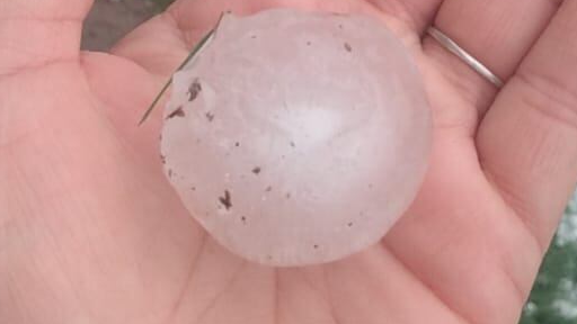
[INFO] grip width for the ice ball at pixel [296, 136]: 4.8cm
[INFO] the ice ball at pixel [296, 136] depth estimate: 30.7cm
